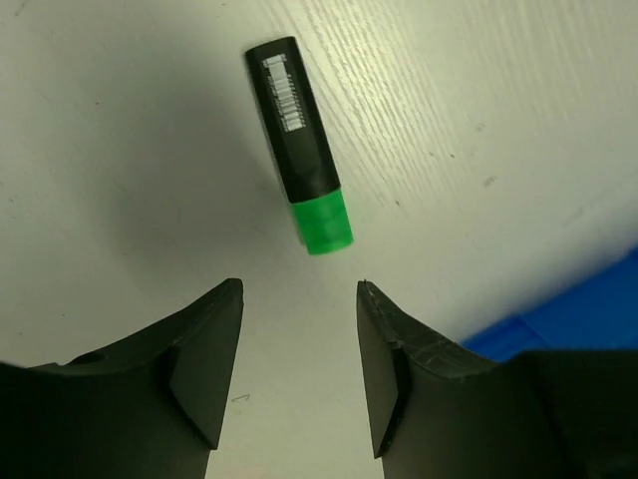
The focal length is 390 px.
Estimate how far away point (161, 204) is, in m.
0.20
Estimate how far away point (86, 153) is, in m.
0.19
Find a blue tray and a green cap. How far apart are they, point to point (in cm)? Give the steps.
Blue tray: at (594, 314), depth ≈ 22.8 cm
Green cap: at (322, 217), depth ≈ 19.9 cm
Offset across the image ≈ 17.0 cm
Depth offset = 22.8 - 19.9 = 2.9 cm
Distance = √(offset across the image² + depth offset²) = √(17.0² + 2.9²) = 17.2 cm
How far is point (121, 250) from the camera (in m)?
0.21
